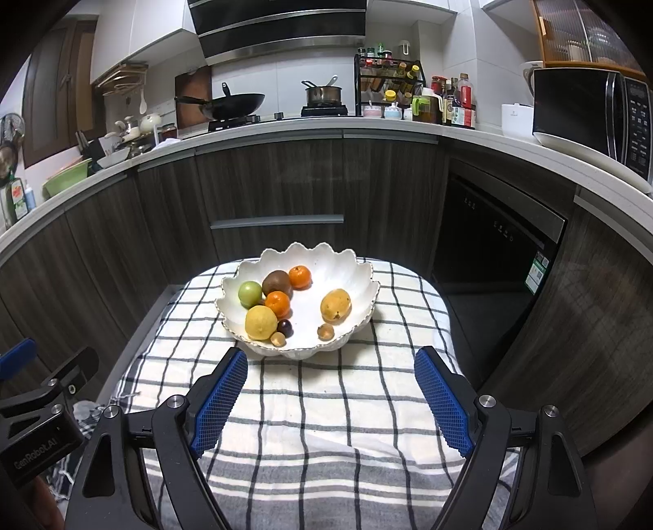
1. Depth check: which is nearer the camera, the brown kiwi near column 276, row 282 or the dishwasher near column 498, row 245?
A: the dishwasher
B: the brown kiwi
B
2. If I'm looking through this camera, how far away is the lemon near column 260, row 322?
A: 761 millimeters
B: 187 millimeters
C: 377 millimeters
C
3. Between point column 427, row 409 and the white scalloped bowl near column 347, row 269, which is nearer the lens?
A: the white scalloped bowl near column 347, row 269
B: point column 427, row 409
B
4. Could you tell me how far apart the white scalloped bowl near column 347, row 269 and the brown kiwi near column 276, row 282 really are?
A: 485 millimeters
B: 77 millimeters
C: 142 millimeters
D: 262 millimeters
C
